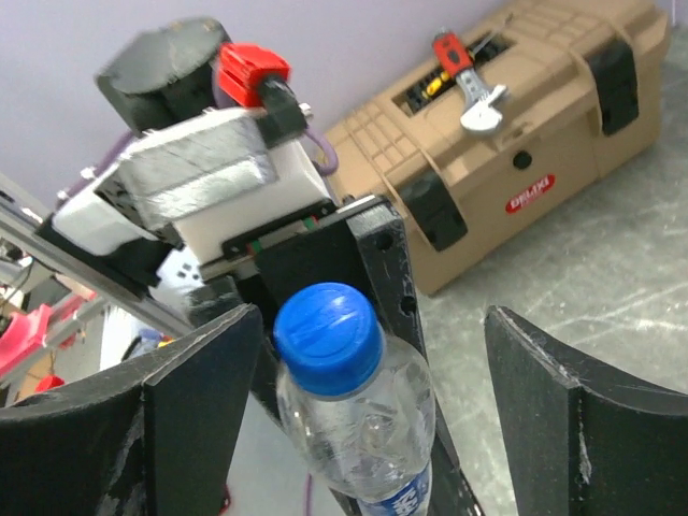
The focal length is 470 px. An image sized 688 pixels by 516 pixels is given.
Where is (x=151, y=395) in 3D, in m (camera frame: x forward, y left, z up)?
(0.087, 0.034, -0.024)

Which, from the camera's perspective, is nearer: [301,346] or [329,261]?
[301,346]

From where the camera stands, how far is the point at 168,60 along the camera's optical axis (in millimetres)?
210

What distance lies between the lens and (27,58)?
22.85 inches

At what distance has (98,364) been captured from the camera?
1.09 metres

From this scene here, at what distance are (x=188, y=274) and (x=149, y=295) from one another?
53 mm

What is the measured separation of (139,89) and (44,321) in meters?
1.30

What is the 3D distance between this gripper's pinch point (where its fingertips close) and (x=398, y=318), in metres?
0.06

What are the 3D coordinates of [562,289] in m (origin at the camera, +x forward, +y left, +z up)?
(0.572, -0.280, -0.041)

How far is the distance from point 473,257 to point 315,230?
0.50 meters

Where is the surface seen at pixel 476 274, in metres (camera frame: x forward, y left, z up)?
(0.660, -0.193, -0.024)

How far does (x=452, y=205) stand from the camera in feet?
1.80

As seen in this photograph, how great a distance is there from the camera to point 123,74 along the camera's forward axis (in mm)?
216

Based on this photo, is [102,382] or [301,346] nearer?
[102,382]

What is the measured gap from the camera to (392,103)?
0.64 m

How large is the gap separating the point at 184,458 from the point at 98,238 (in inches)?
15.82

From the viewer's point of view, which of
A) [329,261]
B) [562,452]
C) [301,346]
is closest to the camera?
[562,452]

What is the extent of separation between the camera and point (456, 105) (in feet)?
1.82

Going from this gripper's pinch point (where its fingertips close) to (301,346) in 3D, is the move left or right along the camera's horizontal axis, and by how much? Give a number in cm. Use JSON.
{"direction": "left", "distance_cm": 2.1}

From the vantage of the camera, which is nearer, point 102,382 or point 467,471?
point 102,382

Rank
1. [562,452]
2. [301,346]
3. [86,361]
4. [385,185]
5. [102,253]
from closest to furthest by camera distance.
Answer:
1. [562,452]
2. [301,346]
3. [102,253]
4. [385,185]
5. [86,361]

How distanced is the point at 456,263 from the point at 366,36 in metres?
0.34

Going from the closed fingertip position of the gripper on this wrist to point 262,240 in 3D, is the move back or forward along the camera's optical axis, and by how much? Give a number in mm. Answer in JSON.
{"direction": "forward", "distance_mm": 44}

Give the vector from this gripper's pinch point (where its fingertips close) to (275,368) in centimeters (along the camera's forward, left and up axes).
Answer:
(4.7, 3.7, -2.7)

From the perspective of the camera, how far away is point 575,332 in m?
0.53

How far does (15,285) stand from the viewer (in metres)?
0.83

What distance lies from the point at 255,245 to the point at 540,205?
543mm
